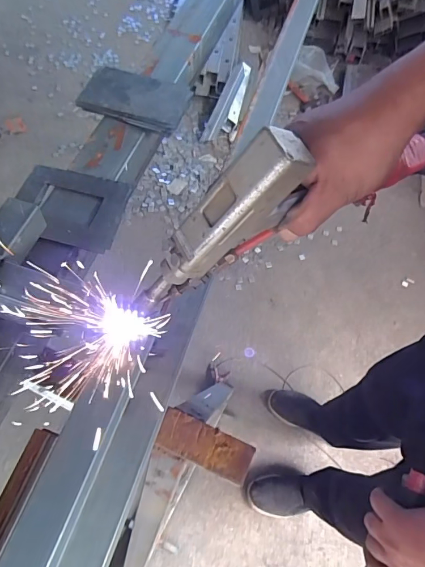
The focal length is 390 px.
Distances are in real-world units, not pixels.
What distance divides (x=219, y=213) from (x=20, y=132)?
1678mm

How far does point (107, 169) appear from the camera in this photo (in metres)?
0.602

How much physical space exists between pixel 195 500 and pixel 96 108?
100.8cm

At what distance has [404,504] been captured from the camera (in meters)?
0.451

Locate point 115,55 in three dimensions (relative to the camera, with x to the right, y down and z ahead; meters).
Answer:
(-0.478, -1.127, 1.947)

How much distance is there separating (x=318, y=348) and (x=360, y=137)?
1.176 meters

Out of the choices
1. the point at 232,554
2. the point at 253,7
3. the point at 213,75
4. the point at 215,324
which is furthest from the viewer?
the point at 253,7

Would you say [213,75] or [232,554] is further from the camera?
[213,75]

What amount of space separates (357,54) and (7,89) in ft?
5.558

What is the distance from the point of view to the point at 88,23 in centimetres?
200.3

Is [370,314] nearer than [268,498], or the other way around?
[268,498]

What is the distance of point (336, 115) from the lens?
274mm

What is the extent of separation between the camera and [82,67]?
1873 mm

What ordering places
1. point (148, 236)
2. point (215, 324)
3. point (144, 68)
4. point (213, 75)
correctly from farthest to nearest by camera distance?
point (213, 75), point (148, 236), point (215, 324), point (144, 68)

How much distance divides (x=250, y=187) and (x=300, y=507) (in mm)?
1091

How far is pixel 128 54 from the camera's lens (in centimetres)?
196.7

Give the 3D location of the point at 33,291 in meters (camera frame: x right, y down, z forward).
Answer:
(-0.190, 0.008, 0.418)

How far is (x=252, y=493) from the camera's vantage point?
1.091 m

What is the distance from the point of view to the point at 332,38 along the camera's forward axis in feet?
6.638

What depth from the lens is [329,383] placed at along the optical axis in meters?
1.277

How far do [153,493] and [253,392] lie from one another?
26.95 inches

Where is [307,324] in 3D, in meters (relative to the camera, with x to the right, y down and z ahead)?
(0.332, 0.143, 1.368)

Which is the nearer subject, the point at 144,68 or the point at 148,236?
the point at 144,68
